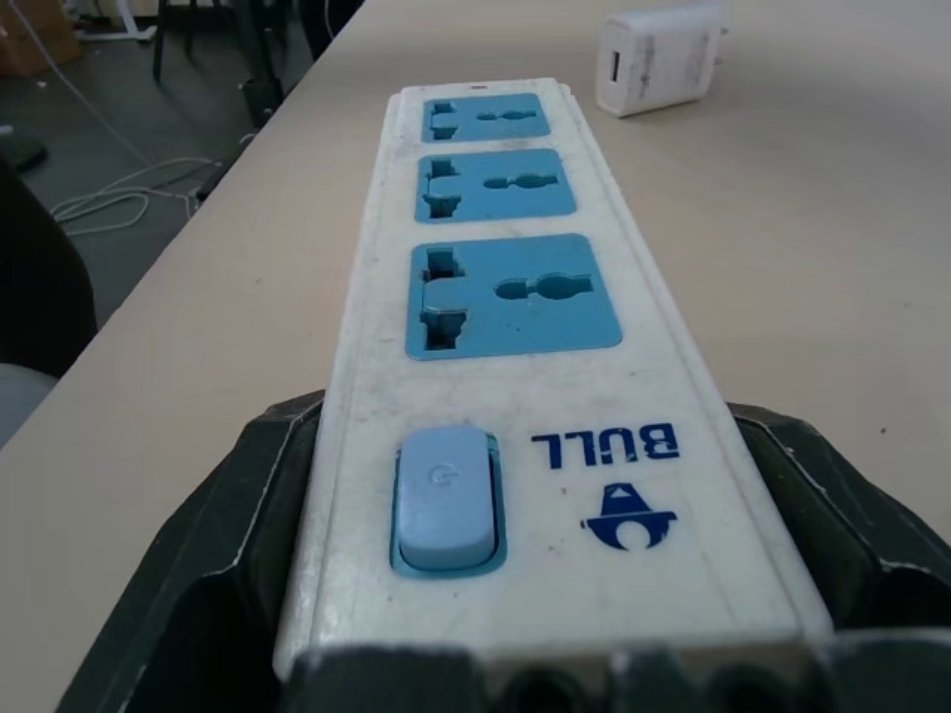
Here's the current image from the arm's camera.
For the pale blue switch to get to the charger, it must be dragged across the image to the right.
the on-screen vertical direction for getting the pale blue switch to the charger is up
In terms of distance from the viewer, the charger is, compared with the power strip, farther.
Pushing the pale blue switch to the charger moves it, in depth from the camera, farther
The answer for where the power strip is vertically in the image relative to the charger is down.
